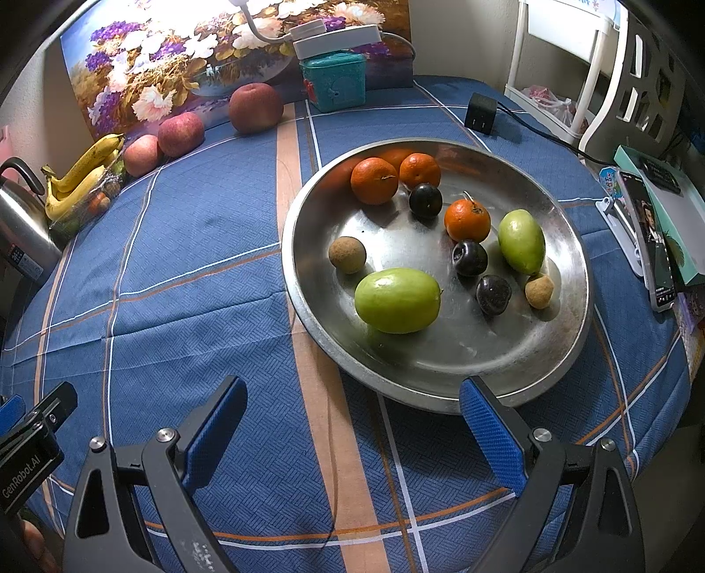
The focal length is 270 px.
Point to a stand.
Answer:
(622, 233)

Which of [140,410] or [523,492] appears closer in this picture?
[523,492]

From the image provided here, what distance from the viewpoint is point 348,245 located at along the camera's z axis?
0.18 m

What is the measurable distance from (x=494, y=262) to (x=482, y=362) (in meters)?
0.08

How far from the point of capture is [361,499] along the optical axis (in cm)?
12.8

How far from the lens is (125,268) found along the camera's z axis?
221mm

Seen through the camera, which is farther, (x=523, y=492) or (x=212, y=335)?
(x=212, y=335)

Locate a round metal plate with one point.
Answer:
(440,379)

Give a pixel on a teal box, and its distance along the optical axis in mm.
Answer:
(335, 79), 268 mm

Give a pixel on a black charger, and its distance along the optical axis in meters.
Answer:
[481,112], 0.250 meters

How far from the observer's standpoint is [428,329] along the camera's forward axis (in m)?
0.17

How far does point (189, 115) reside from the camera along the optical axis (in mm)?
276

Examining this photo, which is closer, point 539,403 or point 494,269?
point 539,403

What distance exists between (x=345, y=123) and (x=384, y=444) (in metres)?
0.35

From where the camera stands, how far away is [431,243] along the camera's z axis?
7.94 inches

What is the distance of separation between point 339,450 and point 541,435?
4.50 inches

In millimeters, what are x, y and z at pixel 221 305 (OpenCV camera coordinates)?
(-100, 2, 191)

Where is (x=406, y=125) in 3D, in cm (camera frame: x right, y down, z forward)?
(6.9, -22.3, 28.2)

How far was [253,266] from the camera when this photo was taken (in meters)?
0.20

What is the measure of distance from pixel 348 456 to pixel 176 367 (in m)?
0.14

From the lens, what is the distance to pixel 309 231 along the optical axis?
0.619ft
